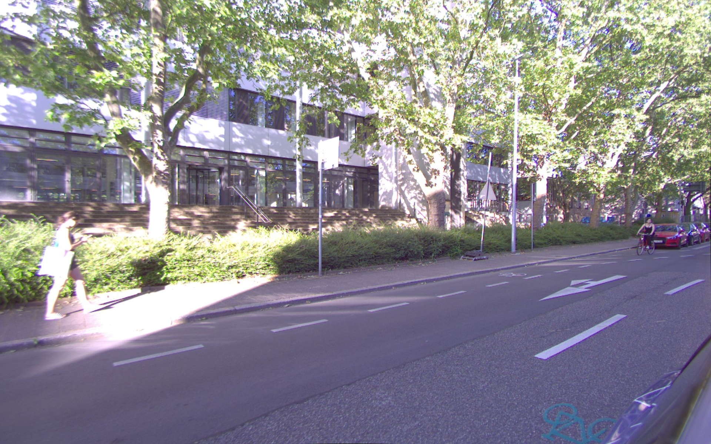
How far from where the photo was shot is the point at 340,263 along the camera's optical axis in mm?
10612

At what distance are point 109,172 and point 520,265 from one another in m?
18.9

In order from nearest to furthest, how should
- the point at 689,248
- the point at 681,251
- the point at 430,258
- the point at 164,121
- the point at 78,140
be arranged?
1. the point at 164,121
2. the point at 430,258
3. the point at 681,251
4. the point at 689,248
5. the point at 78,140

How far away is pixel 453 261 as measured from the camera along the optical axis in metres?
12.8

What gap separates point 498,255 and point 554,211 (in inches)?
1877

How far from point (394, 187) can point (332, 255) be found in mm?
14949

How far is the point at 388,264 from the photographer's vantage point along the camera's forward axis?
11671 mm

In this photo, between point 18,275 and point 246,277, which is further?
point 246,277

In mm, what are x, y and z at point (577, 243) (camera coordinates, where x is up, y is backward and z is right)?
(-1445, -21281, 13151)

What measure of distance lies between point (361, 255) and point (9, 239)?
25.8 feet

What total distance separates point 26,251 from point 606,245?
81.1ft

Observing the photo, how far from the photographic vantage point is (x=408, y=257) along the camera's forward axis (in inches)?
492

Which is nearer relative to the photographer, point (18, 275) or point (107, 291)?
point (18, 275)

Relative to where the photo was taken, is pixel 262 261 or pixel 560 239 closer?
pixel 262 261

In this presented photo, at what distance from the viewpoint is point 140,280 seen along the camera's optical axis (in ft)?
24.4

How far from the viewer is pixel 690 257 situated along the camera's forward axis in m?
14.5

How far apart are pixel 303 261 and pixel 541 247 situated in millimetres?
13865

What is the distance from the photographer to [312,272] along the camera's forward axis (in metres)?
9.89

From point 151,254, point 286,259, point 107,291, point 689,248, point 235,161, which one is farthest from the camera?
point 235,161

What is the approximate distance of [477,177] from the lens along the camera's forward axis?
37.8 m

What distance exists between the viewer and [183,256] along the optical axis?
7872 mm

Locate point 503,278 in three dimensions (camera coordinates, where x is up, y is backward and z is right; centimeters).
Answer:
(-157, -984, 408)

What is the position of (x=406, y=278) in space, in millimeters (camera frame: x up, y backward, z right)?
(-1526, -9557, 1456)
